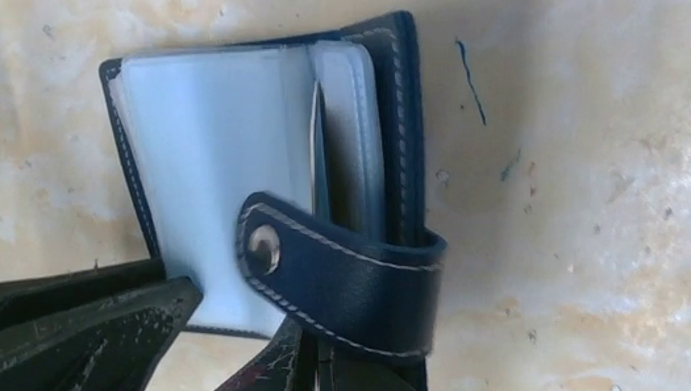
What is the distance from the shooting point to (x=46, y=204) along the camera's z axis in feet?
0.748

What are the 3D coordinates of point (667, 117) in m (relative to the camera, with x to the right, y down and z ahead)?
(0.081, -0.019, 0.145)

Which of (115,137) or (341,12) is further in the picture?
(115,137)

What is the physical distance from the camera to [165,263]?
0.658 ft

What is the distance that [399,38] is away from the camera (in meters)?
0.126

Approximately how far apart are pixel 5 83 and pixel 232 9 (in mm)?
104

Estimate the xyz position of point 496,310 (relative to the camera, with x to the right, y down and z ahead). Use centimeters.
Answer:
(4.7, 3.6, 17.5)

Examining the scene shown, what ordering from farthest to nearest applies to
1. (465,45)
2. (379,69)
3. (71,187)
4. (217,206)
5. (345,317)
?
1. (71,187)
2. (217,206)
3. (465,45)
4. (379,69)
5. (345,317)

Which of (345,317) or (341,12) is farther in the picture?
(341,12)

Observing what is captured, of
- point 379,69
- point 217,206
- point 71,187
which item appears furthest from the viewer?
point 71,187

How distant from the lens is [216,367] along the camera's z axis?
0.222 m

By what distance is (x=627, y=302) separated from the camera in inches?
6.33

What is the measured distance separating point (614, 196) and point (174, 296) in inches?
5.43

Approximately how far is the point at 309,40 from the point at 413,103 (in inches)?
2.17

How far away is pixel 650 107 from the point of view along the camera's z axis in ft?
0.478

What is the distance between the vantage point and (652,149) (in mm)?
148

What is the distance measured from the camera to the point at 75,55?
0.663 ft

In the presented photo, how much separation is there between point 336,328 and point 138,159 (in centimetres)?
11.6

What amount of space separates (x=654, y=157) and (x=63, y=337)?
0.169 metres

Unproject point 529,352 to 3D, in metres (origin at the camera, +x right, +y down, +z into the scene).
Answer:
(0.057, 0.049, 0.175)

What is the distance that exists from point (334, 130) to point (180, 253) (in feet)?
0.295

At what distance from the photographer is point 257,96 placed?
17.0cm

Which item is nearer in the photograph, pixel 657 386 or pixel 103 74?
pixel 657 386
